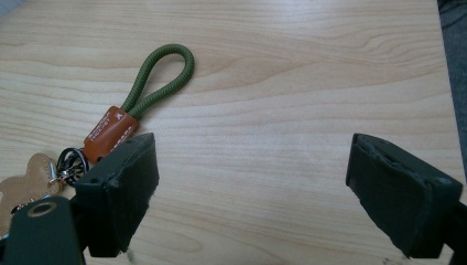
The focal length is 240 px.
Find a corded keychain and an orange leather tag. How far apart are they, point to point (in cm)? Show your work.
Corded keychain: pixel (23, 190), depth ≈ 15.8 cm
Orange leather tag: pixel (116, 128), depth ≈ 16.0 cm
Gap across the image ≈ 7.4 cm
Depth gap = 16.0 − 15.8 = 0.2 cm
Total distance = √(gap across the image² + depth gap²) = √(7.4² + 0.2²) = 7.4 cm
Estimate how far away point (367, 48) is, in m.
0.17
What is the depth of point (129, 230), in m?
0.07
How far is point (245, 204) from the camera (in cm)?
14.7
